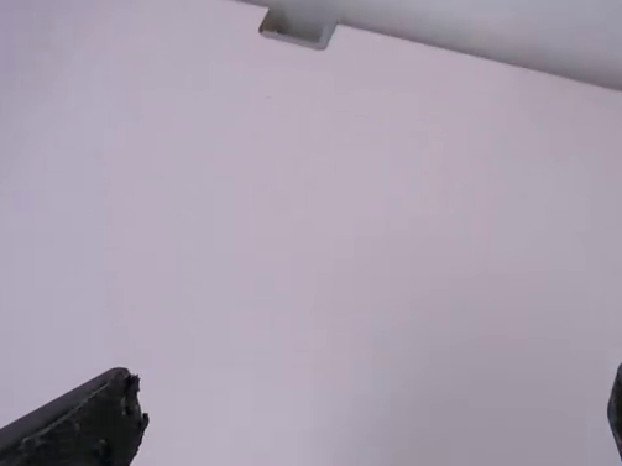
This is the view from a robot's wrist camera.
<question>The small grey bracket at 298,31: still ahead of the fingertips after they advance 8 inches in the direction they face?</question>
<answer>yes</answer>
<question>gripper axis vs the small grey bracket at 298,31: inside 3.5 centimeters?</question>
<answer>no</answer>
